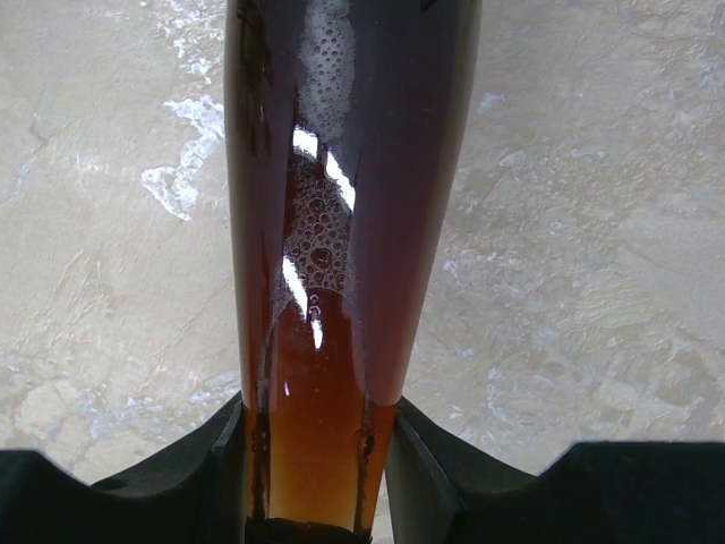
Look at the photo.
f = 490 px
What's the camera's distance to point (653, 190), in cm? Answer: 22.4
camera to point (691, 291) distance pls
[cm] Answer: 22.6
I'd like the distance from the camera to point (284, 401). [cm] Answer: 11.2
